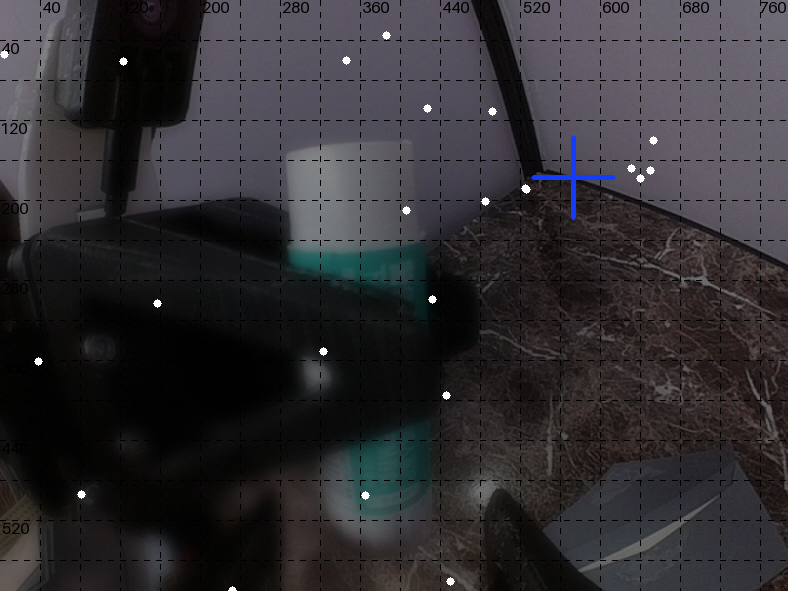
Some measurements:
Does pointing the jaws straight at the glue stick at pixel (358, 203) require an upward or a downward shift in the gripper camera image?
Go up.
